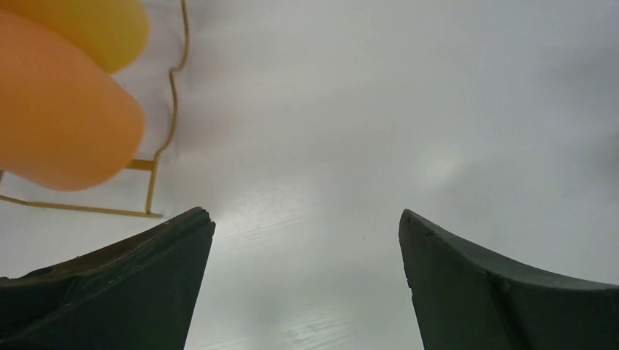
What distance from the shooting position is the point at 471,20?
49.2cm

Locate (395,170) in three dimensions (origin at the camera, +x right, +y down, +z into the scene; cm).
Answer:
(11.1, -1.0, 42.7)

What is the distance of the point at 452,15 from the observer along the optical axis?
0.491 meters

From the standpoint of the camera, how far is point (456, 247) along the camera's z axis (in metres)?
0.095

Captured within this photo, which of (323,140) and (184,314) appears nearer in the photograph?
(184,314)

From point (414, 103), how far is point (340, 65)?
0.119 m

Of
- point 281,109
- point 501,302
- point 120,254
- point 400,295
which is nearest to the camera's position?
point 501,302

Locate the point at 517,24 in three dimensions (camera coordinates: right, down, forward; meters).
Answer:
(0.325, -0.247, 0.500)

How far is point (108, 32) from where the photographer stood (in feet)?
0.659

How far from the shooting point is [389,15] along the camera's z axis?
479 millimetres

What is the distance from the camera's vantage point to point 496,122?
0.458 m

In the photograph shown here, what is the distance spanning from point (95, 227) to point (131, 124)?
235 mm

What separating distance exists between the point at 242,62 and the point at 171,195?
8.00 inches

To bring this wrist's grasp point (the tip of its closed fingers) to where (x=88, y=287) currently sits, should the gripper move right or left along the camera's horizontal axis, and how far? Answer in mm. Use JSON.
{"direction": "left", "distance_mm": 45}

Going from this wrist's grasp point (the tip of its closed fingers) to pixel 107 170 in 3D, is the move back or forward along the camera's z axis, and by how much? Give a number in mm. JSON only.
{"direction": "forward", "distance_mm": 55}

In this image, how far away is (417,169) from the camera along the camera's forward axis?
43.0 cm

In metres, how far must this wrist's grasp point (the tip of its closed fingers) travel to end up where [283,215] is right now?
0.253

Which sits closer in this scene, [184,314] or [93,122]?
[184,314]

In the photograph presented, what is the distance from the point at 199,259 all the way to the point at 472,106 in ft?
1.482

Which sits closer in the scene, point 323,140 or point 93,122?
point 93,122

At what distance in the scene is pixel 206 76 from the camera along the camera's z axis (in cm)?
42.6

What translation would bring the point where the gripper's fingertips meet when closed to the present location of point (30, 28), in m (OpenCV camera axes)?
(-0.134, -0.090, 0.005)

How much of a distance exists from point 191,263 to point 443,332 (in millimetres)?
94

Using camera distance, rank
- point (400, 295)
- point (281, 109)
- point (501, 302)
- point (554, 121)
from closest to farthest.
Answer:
point (501, 302) → point (400, 295) → point (281, 109) → point (554, 121)

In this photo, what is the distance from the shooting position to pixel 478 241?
41.8 centimetres

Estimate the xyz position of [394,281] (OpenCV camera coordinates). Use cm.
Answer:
(10.1, 12.9, 39.6)

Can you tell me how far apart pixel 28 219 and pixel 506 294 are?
48.0 cm
